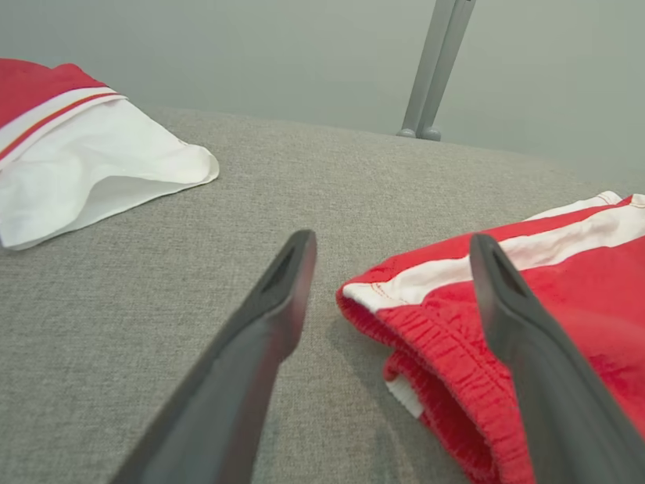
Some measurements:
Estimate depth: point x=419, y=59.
59.1 centimeters

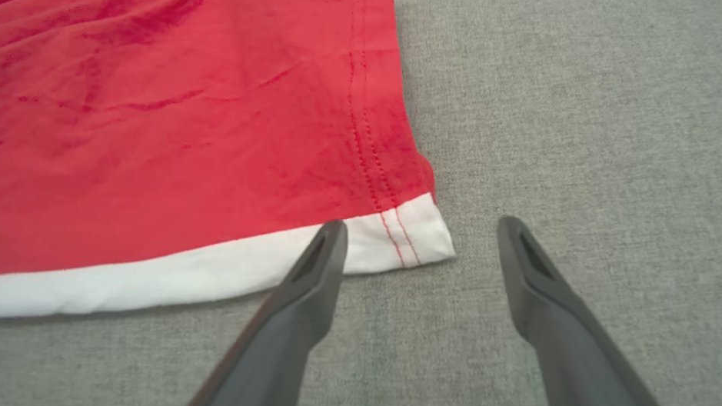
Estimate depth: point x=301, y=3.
16.0 centimeters

